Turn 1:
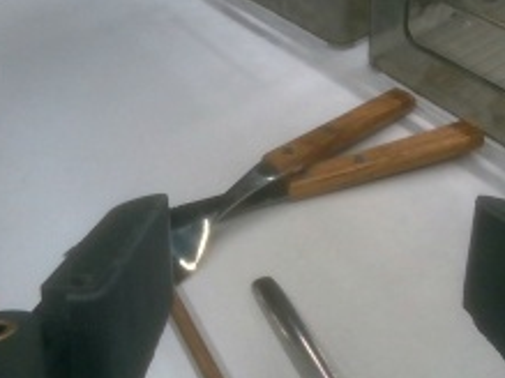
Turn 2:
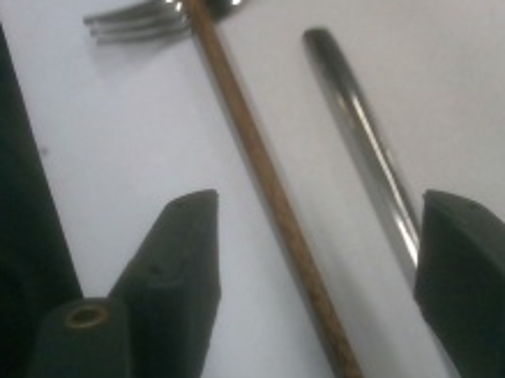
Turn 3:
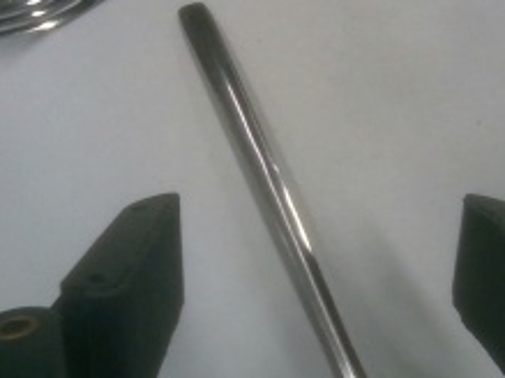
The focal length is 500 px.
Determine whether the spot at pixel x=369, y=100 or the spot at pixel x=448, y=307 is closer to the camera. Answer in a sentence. In this photo, of the spot at pixel x=369, y=100 and the spot at pixel x=448, y=307, the one closer to the camera is the spot at pixel x=448, y=307.
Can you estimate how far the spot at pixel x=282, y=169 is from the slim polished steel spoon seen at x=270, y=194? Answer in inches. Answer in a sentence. The slim polished steel spoon seen at x=270, y=194 and the spot at pixel x=282, y=169 sit about 0.3 inches from each other.
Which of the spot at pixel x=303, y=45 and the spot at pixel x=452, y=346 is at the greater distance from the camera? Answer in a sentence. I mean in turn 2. Out of the spot at pixel x=303, y=45 and the spot at pixel x=452, y=346, the one further from the camera is the spot at pixel x=303, y=45.
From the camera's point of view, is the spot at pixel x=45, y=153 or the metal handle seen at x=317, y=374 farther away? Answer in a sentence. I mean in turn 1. In terms of distance to the camera, between the metal handle seen at x=317, y=374 and the spot at pixel x=45, y=153 the larger belongs to the spot at pixel x=45, y=153.
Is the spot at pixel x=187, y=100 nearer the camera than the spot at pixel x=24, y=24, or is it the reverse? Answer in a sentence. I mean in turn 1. When the spot at pixel x=187, y=100 and the spot at pixel x=24, y=24 are compared by distance to the camera, the closer is the spot at pixel x=187, y=100.
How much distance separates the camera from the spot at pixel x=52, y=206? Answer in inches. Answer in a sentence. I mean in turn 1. Relative to the camera, the spot at pixel x=52, y=206 sits at a depth of 10.2 inches.
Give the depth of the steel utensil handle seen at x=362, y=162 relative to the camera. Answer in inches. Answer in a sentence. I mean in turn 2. The steel utensil handle seen at x=362, y=162 is at a depth of 6.1 inches.
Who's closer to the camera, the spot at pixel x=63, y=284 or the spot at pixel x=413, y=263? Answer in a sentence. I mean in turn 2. Of the spot at pixel x=63, y=284 and the spot at pixel x=413, y=263, the shallower in depth is the spot at pixel x=413, y=263.
